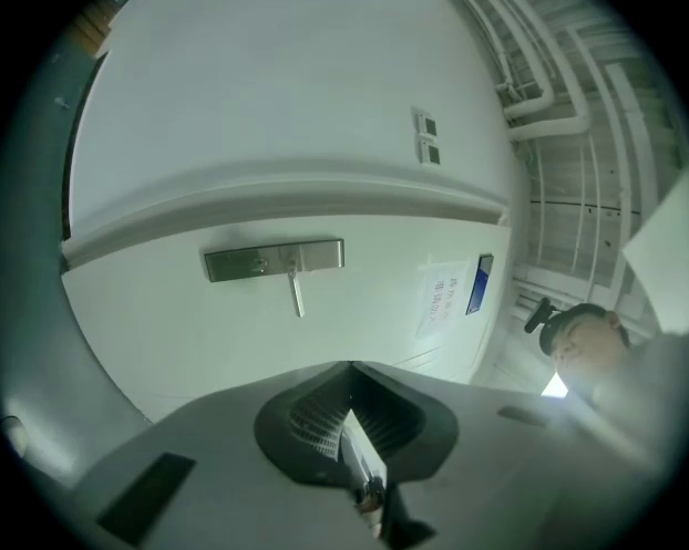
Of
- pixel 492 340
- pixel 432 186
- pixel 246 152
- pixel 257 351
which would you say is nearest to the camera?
pixel 246 152

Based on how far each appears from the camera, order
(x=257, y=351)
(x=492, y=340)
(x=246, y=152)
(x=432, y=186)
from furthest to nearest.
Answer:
1. (x=492, y=340)
2. (x=432, y=186)
3. (x=257, y=351)
4. (x=246, y=152)

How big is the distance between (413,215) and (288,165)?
1.515 feet

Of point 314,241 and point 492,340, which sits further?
point 492,340

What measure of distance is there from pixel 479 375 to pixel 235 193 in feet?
6.136

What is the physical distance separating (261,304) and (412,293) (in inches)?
20.74

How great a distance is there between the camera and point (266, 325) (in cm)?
48.3

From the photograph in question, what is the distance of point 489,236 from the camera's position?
677mm

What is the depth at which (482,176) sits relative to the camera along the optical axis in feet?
2.122

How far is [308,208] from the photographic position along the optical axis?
48.0cm

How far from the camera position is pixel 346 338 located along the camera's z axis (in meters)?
0.570

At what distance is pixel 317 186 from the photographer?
1.539 ft

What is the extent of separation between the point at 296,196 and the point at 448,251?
1.975ft

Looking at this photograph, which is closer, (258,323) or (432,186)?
(258,323)

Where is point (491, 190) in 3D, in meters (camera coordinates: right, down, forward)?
(0.803, -0.469, 0.684)

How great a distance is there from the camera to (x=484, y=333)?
2.931ft

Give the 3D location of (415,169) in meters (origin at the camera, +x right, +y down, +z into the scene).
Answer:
(0.270, -0.402, 0.547)

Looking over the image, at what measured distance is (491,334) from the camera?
94.1 centimetres

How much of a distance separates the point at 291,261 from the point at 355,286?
0.210 m

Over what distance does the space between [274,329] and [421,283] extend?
0.551 metres

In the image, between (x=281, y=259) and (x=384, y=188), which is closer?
(x=281, y=259)

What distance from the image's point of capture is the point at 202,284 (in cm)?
39.7

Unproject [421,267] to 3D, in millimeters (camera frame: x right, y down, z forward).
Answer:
(288, -30, 591)
